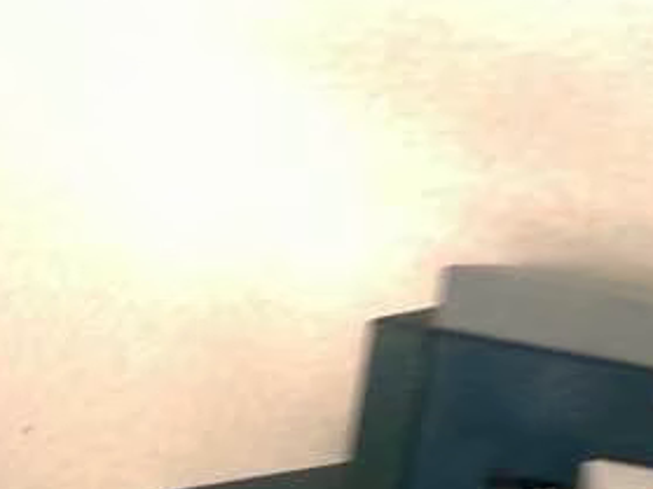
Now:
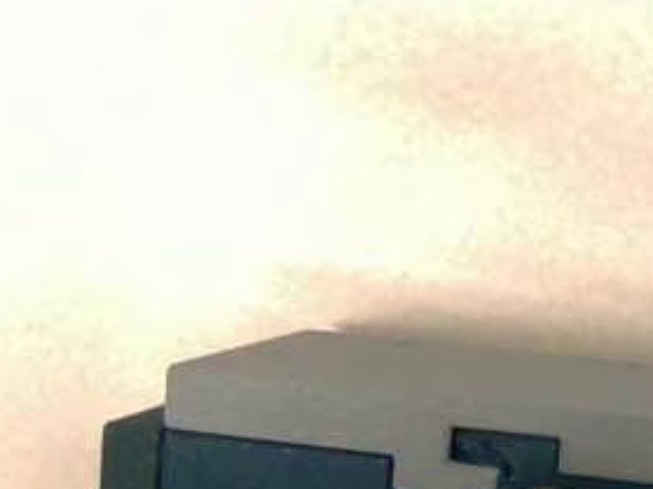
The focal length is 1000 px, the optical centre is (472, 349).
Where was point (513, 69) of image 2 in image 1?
out of view
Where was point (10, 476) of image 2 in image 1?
[172, 388]
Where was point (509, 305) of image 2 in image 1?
out of view
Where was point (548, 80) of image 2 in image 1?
out of view
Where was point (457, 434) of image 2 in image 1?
out of view
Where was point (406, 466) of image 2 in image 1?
out of view
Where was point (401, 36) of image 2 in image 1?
out of view
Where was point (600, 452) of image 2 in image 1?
out of view
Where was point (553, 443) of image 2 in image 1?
out of view
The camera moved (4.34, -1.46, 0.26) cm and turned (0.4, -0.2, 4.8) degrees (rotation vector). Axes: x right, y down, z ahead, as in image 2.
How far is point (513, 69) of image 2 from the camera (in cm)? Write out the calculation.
Same point in image 1: out of view, so can't triangulate
Estimated depth ≈ 23.2 cm
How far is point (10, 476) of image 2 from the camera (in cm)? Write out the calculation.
Same point in image 1: (172, 388)
Lens distortion: small
Without the rotation = (172, 388) rotated by (-0.4, 0.2, -4.8) degrees = (180, 420)
Shift in x = 180 − 10 = 170 px
Pixels from centre = 180 − 472 = -292 px
Depth = (focal length × move right − pixels from centre × move ahead) / shift = (1000 × 4.34 − (-292) × 0.26) / 170 = (4340 − (-75.92)) / 170 = 4415.92 / 170 = 26.0 cm
